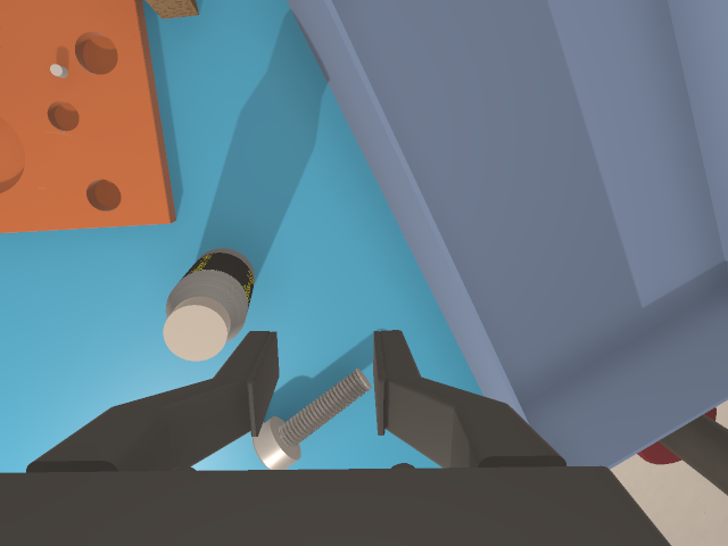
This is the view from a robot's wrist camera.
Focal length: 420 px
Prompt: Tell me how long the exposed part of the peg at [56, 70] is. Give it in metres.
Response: 0.007m

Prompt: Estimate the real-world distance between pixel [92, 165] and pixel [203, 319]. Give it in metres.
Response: 0.134m

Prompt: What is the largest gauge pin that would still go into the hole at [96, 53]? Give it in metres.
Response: 0.022m

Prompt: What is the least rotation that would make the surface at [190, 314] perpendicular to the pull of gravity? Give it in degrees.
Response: 0°

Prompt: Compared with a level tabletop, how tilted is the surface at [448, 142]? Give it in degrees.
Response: 0°

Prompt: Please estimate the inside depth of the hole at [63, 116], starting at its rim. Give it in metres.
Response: 0.008m

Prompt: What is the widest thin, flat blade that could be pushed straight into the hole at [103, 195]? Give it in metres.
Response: 0.020m

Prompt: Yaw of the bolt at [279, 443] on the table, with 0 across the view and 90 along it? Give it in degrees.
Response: 36°

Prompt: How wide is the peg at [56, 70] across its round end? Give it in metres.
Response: 0.006m

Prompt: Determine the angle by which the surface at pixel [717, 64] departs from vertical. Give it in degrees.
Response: 0°

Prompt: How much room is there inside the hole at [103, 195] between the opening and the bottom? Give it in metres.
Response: 0.012m

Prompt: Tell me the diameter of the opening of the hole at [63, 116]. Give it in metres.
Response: 0.017m

